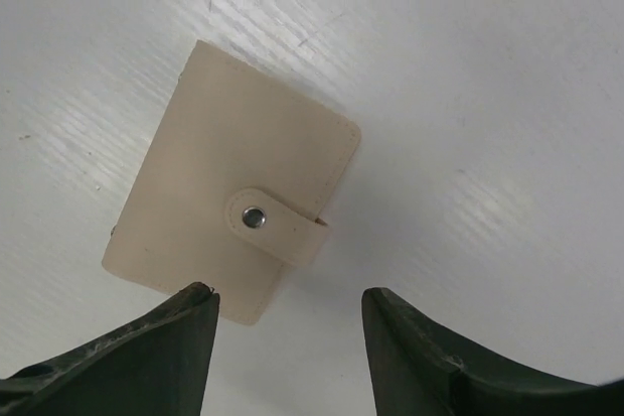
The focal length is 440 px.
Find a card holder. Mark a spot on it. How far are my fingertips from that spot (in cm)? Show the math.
Where the fingertips would meet: pixel (288, 293), depth ≈ 14.9 cm
Card holder: pixel (219, 226), depth ≈ 19.4 cm
Ahead = object depth - fingertip depth = 19.4 - 14.9 = 4.5 cm
Right of the fingertips ≈ -3.1 cm
Down from the fingertips ≈ -2.4 cm
Total distance = sqrt(ahead^2 + right^2 + down^2) = sqrt(4.5^2 + (-3.1)^2 + (-2.4)^2) = 6.0 cm
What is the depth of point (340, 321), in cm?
22.1
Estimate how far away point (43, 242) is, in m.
0.202
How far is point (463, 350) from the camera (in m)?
0.087
